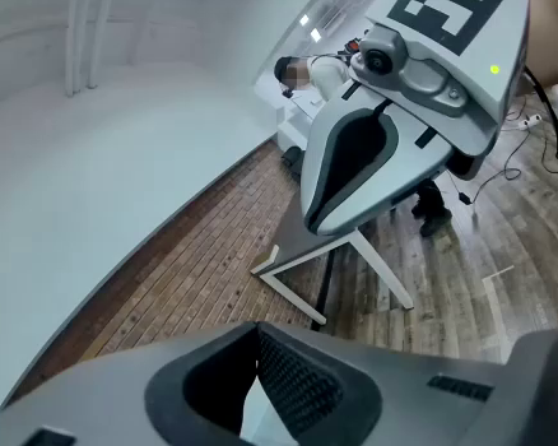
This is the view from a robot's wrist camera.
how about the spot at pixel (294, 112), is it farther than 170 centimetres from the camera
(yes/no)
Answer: yes
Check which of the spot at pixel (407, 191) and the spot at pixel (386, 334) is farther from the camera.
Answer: The spot at pixel (386, 334) is more distant.
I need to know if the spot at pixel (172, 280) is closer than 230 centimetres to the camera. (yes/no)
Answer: yes
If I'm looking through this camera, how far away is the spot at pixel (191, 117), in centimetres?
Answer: It's 155.5 centimetres away.
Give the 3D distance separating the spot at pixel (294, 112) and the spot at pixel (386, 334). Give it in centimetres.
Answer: Looks like 311.6 centimetres.
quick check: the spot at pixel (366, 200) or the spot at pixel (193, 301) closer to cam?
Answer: The spot at pixel (366, 200), by the look of it.
